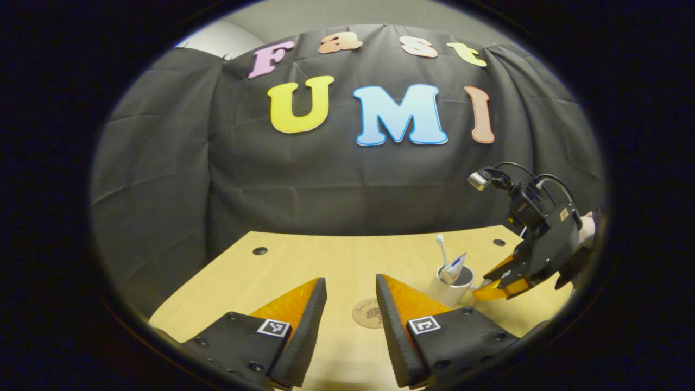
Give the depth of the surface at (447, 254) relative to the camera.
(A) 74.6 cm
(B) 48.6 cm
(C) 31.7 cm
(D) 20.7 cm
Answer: B
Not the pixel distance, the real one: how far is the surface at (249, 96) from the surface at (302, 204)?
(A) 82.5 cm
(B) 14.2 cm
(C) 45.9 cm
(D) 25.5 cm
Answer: A
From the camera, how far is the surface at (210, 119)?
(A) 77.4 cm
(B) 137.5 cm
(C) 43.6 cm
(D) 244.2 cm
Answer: A
